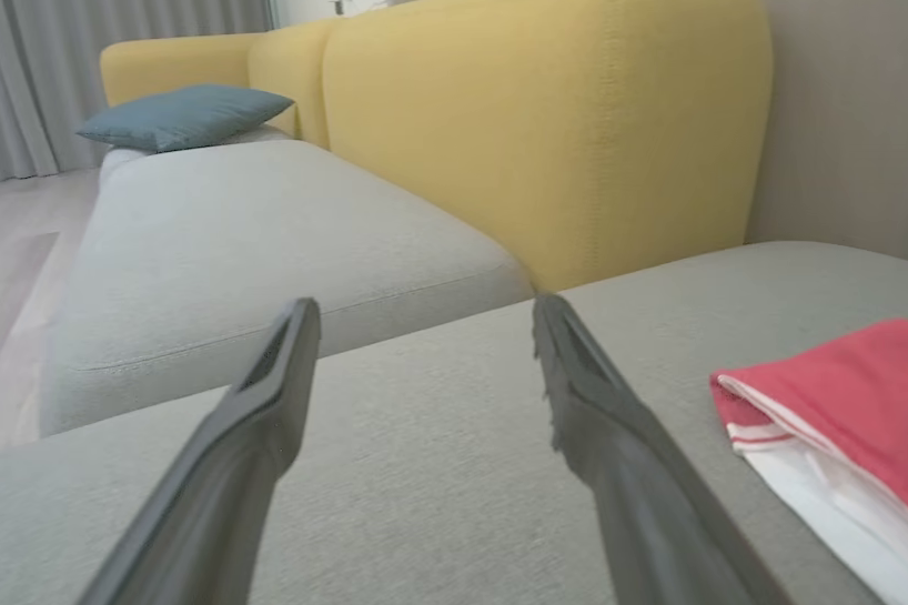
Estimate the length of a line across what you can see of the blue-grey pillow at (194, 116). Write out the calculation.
True span ~ 60.7 cm
Opposite edges: (87, 138), (288, 98)
Span in pixels = sqrt((288 - 87)**2 + (138 - 98)**2) = 205 px
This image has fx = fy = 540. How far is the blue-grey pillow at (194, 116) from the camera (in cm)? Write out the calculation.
Depth = focal length * true span / span in pixels = 540 * 60.7 / 205 = 159.9 cm
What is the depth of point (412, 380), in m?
0.38
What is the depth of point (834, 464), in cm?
25.4
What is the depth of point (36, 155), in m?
3.06
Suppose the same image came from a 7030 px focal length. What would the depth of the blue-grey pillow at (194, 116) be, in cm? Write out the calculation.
Depth = focal length * true span / span in pixels = 7030 * 60.7 / 205 = 2081.6 cm
